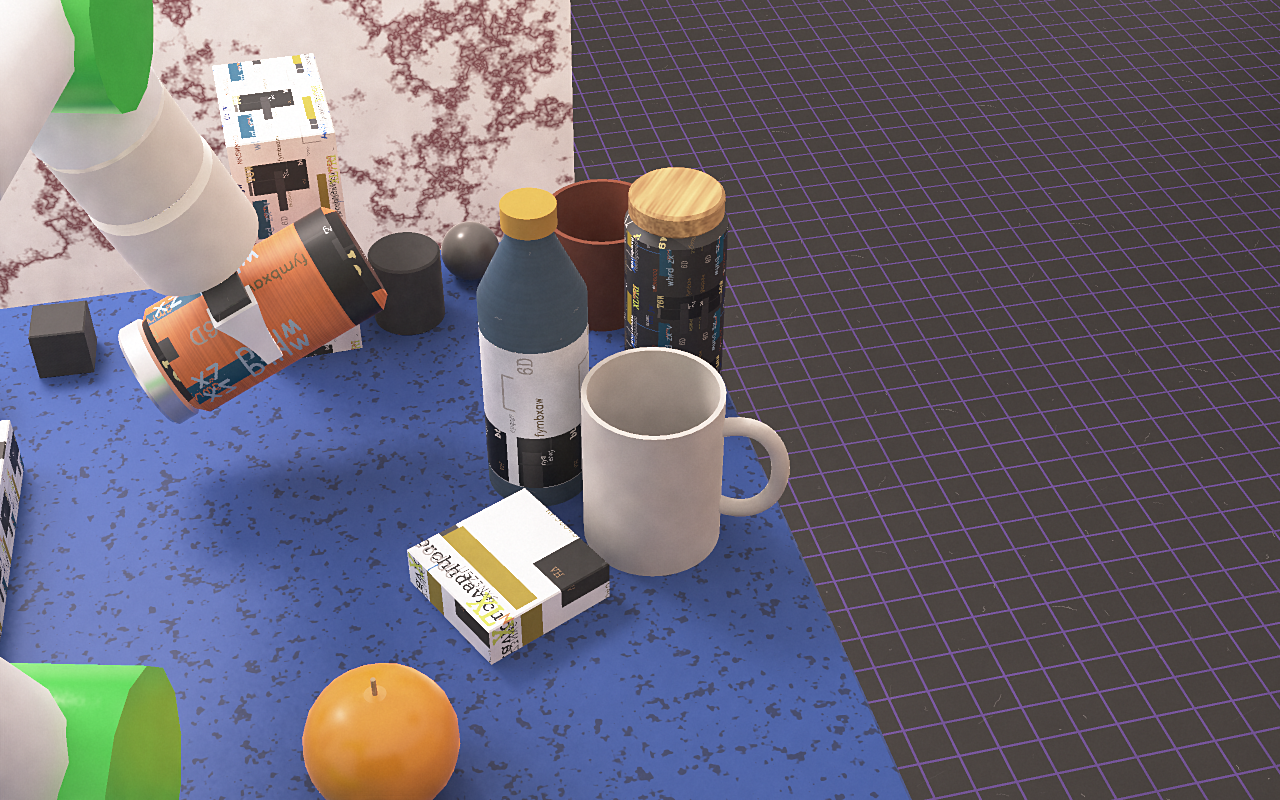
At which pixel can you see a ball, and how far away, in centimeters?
[468, 249], 111.4 centimeters

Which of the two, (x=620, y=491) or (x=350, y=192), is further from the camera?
(x=350, y=192)

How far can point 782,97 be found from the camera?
8.398 feet

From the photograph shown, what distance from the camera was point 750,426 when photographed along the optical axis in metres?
0.894

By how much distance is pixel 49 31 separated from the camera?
0.678m

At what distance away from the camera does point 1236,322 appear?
2130mm

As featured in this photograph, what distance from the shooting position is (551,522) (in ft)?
3.030

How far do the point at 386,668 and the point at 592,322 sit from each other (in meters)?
0.360

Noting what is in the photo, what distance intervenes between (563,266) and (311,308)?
0.144 meters

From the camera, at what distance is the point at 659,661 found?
0.881m

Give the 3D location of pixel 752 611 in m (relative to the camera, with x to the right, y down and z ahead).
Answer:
(0.061, 0.115, 0.909)

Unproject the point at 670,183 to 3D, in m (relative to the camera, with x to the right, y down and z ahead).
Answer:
(0.018, -0.126, 0.976)

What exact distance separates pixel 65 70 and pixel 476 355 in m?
0.420

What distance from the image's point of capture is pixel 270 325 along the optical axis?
0.916 metres

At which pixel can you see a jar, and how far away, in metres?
[676,263], 0.965 metres

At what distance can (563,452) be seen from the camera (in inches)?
37.37

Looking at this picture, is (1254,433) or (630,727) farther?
(1254,433)

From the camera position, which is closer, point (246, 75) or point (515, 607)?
point (515, 607)

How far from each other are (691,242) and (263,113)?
26.7cm
